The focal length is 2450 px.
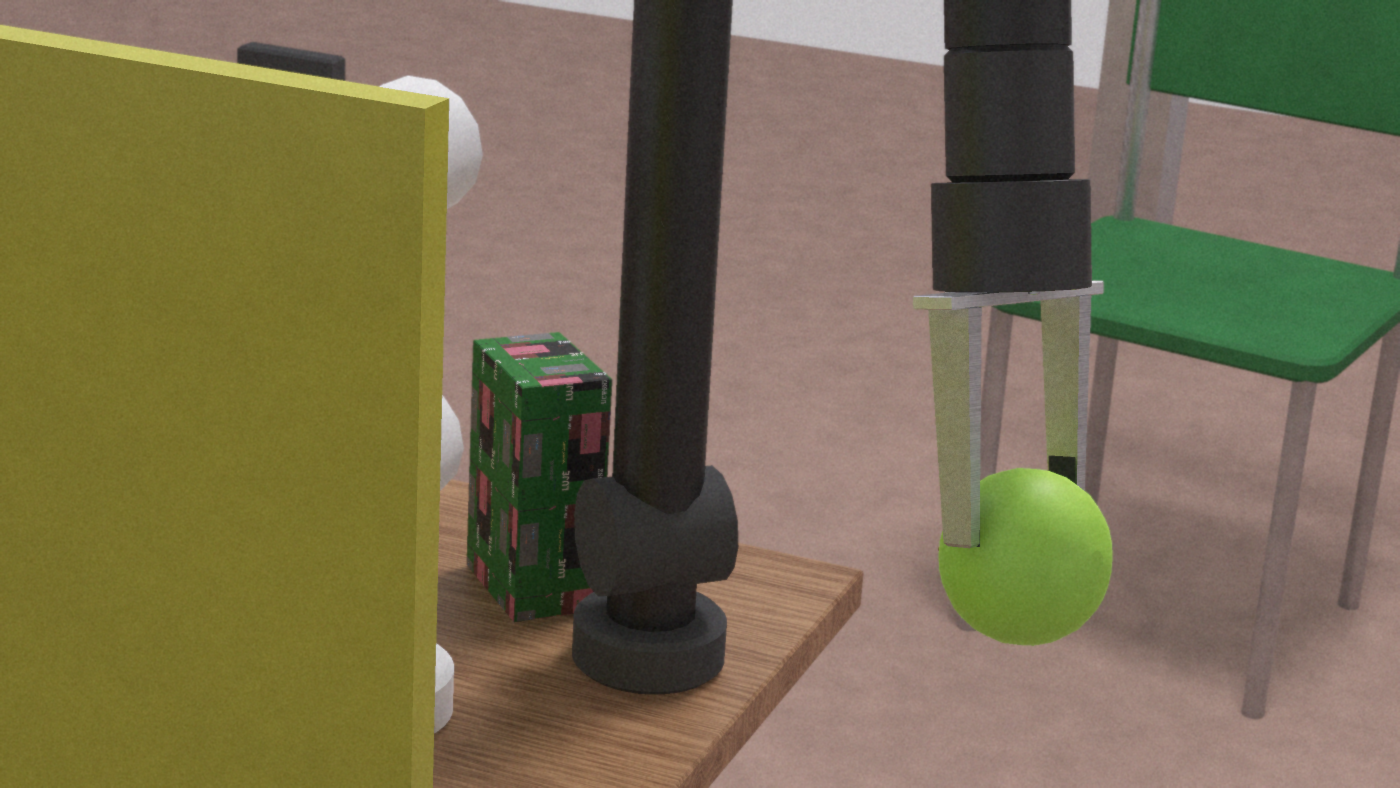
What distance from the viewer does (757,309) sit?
426.3 centimetres

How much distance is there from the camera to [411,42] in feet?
19.749

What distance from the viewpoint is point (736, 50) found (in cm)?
615.3

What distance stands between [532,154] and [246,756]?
4.108 m

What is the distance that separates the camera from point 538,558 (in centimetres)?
158.1

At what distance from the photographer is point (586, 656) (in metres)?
1.517

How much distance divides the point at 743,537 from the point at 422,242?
2.415 metres

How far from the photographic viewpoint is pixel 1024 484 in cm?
109.4

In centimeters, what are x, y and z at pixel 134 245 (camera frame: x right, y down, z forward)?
(-23.3, -6.1, 100.7)

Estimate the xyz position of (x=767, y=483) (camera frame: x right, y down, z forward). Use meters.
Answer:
(0.097, 0.129, 3.533)

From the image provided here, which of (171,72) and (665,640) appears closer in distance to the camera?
(171,72)

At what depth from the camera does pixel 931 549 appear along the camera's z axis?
335.0cm

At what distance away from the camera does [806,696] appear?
9.597 ft

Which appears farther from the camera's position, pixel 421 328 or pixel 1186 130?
pixel 1186 130

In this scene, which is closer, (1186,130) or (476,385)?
(476,385)

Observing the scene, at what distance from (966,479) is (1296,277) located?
210.1cm

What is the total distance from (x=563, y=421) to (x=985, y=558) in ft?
1.707
